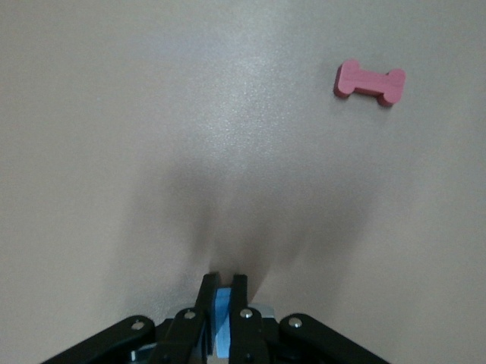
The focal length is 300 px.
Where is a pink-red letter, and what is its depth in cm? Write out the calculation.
Location: (370, 82)
Edges: (335, 76), (402, 90)
Size in pixels = √((402 − 335)² + (90 − 76)²) = 68 px
Actual size ≈ 3.4 cm
Depth = focal length × actual size / size in pixels = 300 × 3.4 / 68 = 15.0 cm
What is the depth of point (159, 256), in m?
0.158
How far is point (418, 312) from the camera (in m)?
0.159
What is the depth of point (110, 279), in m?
0.158
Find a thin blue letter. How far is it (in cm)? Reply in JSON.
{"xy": [221, 318], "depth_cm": 13.9}
